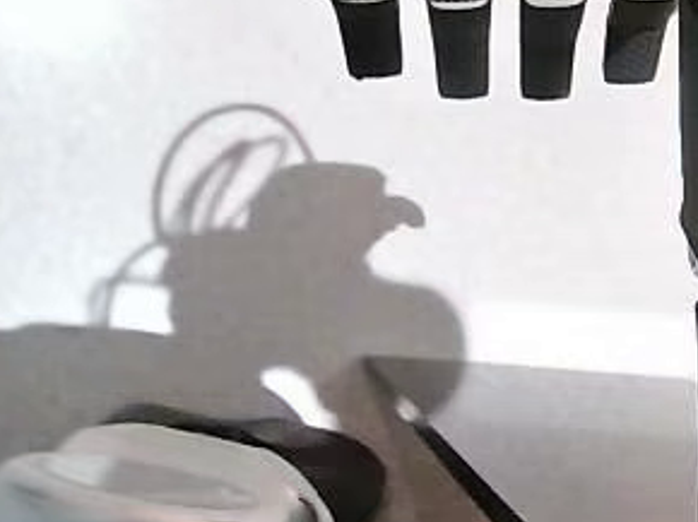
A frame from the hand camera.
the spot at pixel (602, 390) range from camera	594 mm
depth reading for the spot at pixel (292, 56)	573 mm
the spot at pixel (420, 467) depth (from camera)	572 mm
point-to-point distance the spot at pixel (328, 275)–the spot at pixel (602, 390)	227 mm
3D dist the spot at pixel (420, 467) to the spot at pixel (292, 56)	306 mm
